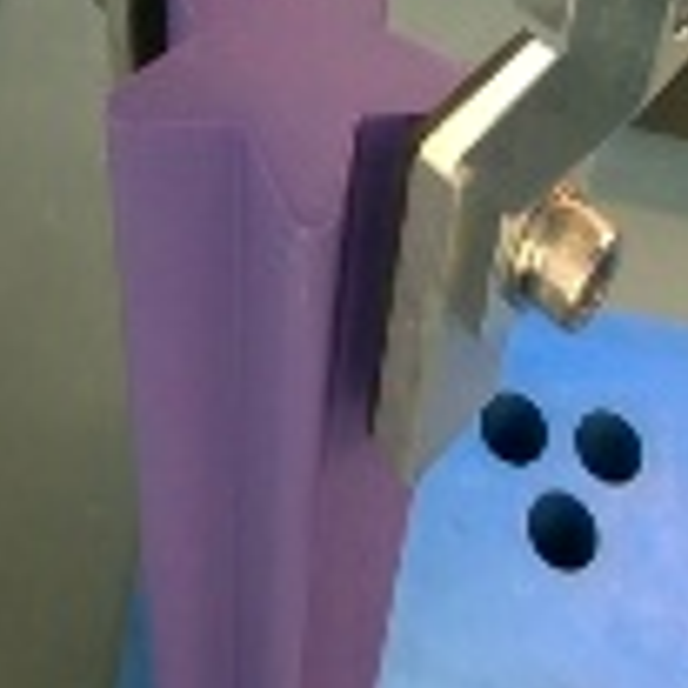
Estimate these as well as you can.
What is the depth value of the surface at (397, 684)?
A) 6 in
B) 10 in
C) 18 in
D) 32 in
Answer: B
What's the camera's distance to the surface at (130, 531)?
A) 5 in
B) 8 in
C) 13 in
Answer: C
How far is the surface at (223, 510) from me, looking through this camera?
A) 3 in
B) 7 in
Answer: B
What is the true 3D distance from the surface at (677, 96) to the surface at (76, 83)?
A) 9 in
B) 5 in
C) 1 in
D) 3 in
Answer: A
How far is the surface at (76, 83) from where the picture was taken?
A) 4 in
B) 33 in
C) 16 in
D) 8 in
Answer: C
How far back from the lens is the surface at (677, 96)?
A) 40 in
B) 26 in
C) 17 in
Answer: C
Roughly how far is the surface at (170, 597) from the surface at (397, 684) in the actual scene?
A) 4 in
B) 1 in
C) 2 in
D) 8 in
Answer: A
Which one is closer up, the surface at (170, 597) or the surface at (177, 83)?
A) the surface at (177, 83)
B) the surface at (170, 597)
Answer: A
